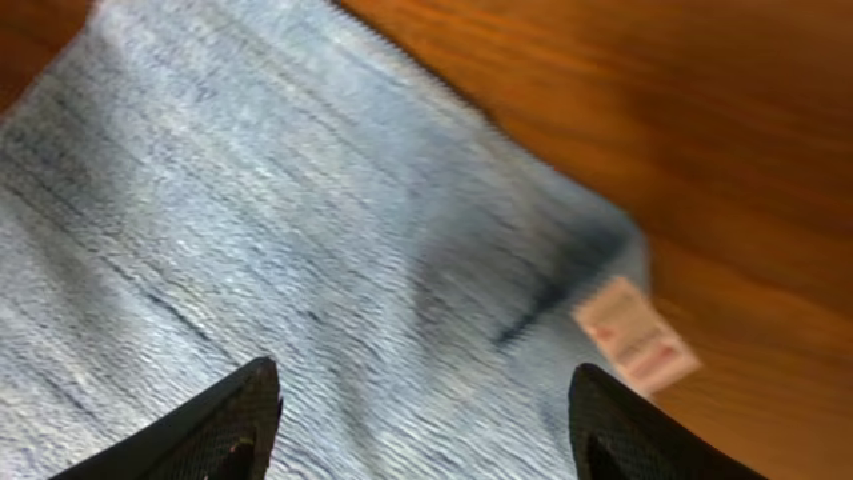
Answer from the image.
In the wrist cam view, is the blue cloth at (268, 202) up or down from where the gripper points, and by how much? 1.4 cm up
Horizontal alignment with the white tag requires moving which way, left or right? Right
Give the horizontal offset in the image from the fingertips to the blue cloth. 6.0 cm left
How much further along its pointing direction must the tool tip go to reach the level of the white tag? ~5.6 cm
